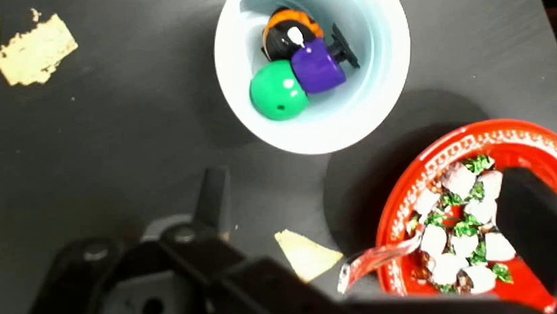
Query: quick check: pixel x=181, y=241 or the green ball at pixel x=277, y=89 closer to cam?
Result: pixel x=181, y=241
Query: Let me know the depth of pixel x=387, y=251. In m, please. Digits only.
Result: 0.322
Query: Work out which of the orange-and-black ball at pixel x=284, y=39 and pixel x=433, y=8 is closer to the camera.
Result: orange-and-black ball at pixel x=284, y=39
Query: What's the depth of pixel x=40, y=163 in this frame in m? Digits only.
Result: 0.330
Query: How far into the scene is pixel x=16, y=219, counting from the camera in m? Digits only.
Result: 0.335
